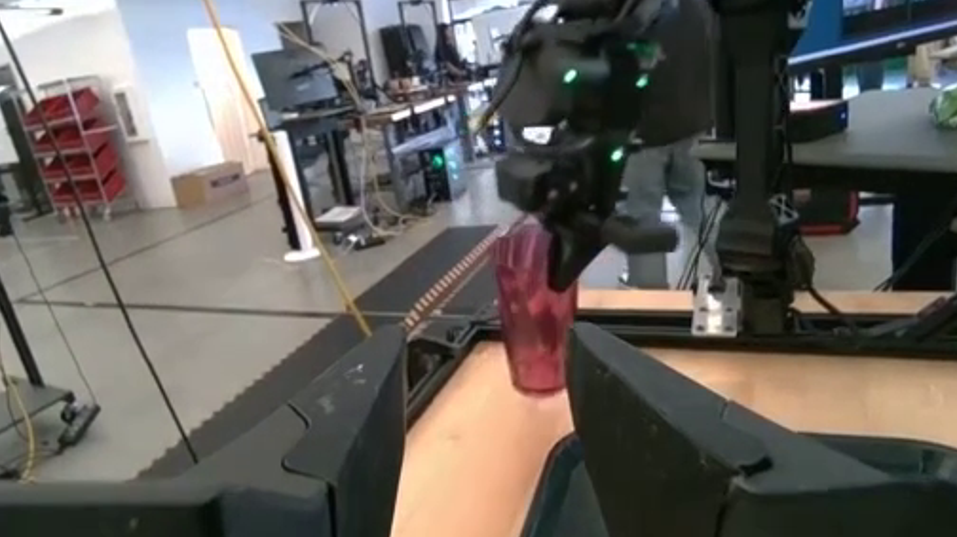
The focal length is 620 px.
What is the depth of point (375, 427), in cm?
7.0
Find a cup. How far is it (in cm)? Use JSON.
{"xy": [536, 308], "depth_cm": 62.0}
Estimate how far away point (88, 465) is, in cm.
223.4
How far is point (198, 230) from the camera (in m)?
5.538
